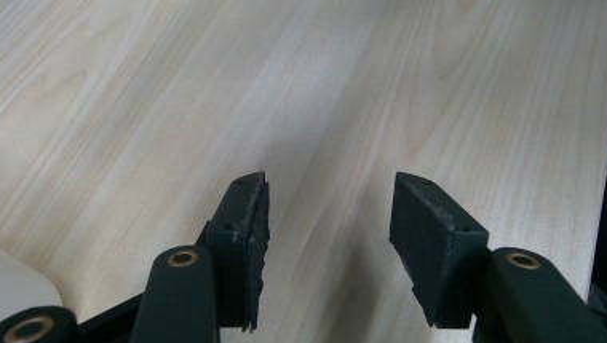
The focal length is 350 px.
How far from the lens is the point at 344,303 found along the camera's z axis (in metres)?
0.122

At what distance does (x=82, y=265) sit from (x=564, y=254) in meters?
0.183

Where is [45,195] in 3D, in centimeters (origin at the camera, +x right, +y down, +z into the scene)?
(-11.5, 1.1, 15.2)

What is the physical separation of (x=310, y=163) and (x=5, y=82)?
0.559 ft

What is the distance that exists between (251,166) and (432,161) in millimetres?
74

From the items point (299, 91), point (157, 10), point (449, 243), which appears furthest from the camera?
point (157, 10)

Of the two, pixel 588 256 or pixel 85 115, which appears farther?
pixel 85 115

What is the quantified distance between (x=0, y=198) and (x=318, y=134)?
146 mm

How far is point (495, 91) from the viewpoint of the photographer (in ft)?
0.488

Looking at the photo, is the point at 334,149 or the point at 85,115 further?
the point at 85,115

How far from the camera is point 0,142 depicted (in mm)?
166

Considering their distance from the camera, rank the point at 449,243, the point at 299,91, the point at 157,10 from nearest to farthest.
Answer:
the point at 449,243
the point at 299,91
the point at 157,10

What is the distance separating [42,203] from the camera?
15.1cm

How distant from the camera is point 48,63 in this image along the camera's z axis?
18.4 cm

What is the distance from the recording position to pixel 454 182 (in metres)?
0.135

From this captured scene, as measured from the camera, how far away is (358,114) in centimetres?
15.1

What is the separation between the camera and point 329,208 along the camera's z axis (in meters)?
0.137

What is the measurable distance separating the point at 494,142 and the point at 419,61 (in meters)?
0.049

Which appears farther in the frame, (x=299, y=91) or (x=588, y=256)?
(x=299, y=91)

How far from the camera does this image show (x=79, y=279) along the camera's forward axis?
0.136m

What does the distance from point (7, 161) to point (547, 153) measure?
23.7cm

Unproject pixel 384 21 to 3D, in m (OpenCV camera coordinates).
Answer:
(0.039, -0.073, 0.170)

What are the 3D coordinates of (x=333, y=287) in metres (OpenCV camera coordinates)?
(0.011, 0.042, 0.125)
